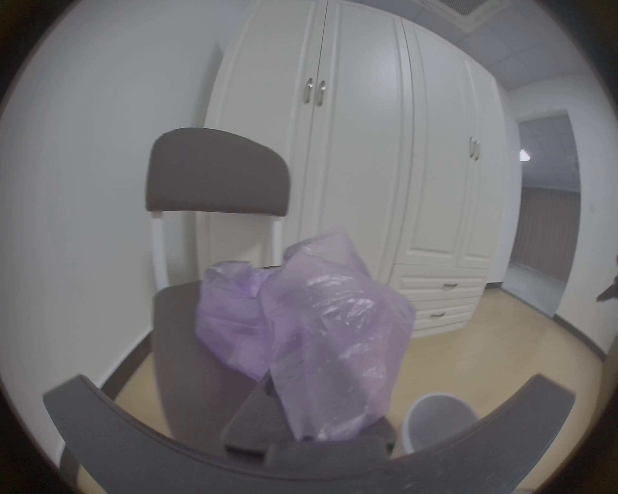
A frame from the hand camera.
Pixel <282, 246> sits 60cm from the camera.
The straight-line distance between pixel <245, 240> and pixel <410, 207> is 64cm.
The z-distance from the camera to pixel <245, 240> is 58cm.
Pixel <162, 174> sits 25cm from the camera.
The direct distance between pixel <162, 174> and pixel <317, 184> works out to 45cm.
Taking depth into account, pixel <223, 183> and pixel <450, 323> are 132cm apart.
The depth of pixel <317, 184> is 55cm.
